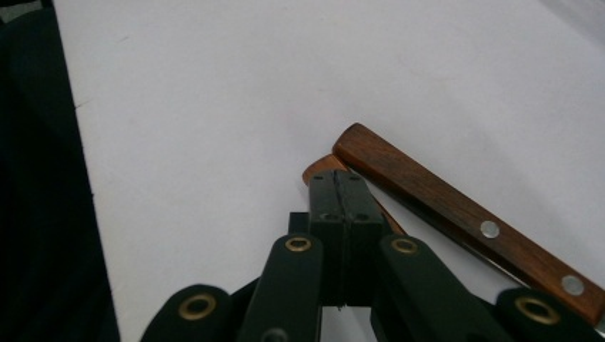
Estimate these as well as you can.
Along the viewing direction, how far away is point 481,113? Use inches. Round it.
Around 5 in.
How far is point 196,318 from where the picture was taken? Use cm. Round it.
It's roughly 5 cm from the lens.
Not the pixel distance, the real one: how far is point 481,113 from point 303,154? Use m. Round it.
roughly 0.08 m
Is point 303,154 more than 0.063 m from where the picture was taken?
yes
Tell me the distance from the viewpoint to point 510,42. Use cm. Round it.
About 15 cm from the camera.
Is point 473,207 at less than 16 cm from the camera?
yes
